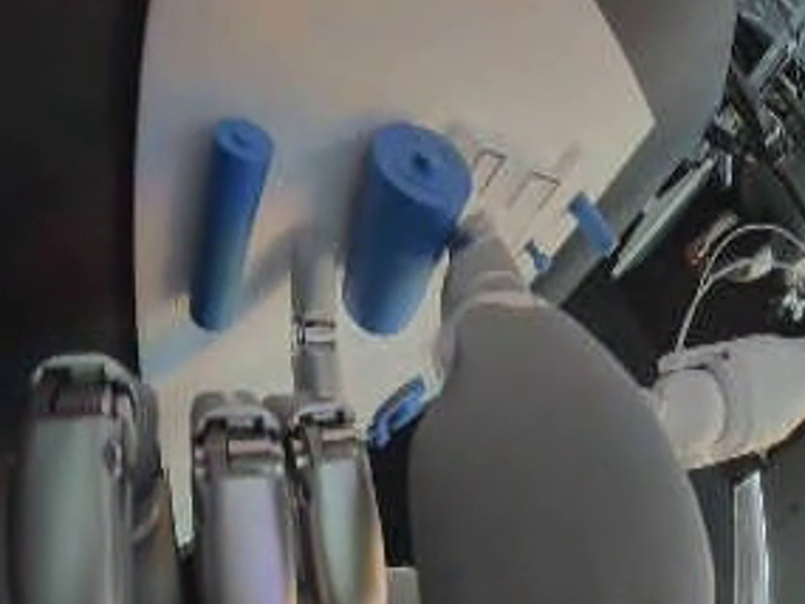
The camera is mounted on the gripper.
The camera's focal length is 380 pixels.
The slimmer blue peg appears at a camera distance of 80 millimetres.
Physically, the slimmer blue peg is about 48 millimetres in length.
